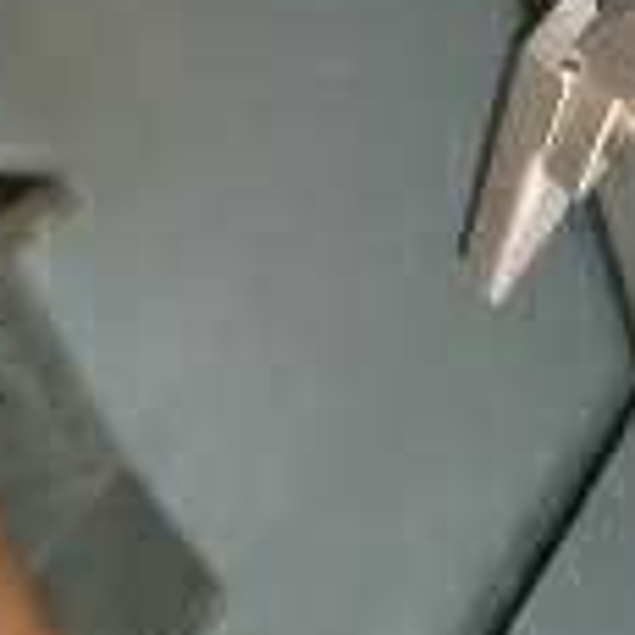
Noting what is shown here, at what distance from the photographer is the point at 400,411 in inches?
12.48

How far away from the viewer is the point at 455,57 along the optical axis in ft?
1.05

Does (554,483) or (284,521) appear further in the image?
(554,483)

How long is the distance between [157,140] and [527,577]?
213mm

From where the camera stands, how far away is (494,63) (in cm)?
33.2

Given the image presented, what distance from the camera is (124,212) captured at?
0.803ft

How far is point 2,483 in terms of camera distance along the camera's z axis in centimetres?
22.4

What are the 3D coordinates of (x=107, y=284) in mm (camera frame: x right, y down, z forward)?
(-60, -7, 244)

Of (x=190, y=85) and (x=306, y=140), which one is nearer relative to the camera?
(x=190, y=85)

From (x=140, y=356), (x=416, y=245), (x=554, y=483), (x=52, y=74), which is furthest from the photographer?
(x=554, y=483)

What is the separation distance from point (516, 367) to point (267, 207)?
13.0 cm

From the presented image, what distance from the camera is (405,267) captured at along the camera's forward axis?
0.31 metres

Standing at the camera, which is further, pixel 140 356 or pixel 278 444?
pixel 278 444

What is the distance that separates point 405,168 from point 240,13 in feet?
0.26

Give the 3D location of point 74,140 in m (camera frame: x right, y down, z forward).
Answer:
(-0.068, -0.037, 0.234)

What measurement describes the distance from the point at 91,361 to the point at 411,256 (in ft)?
0.41

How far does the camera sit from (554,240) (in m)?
0.36

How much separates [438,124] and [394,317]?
0.06 metres

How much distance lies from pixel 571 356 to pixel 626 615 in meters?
0.08

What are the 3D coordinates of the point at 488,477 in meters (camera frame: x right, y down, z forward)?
(0.066, 0.046, 0.348)

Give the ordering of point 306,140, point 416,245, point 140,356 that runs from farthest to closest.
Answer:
point 416,245, point 306,140, point 140,356

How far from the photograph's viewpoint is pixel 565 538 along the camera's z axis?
0.36 m

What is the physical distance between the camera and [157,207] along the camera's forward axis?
9.88 inches
